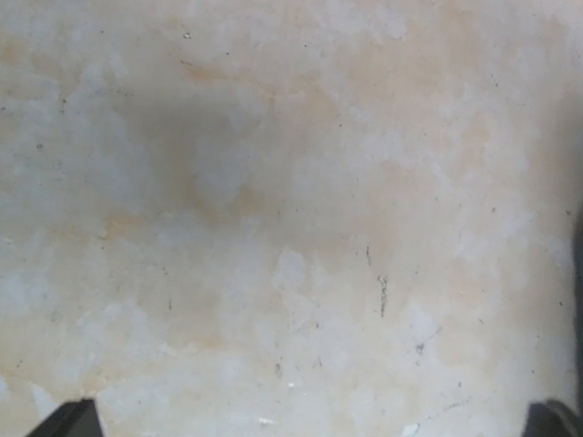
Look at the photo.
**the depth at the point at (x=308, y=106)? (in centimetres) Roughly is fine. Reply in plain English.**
Close to 22 cm.

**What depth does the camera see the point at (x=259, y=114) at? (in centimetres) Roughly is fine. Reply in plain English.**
The depth is 22 cm.

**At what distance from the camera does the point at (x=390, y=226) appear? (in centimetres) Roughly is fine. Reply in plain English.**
23 cm.

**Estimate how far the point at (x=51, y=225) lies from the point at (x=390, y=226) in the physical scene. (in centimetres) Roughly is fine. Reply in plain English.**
roughly 14 cm

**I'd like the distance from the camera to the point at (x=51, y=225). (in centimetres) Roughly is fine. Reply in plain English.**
About 20 cm.

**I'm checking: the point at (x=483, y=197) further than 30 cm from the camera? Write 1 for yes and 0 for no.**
0

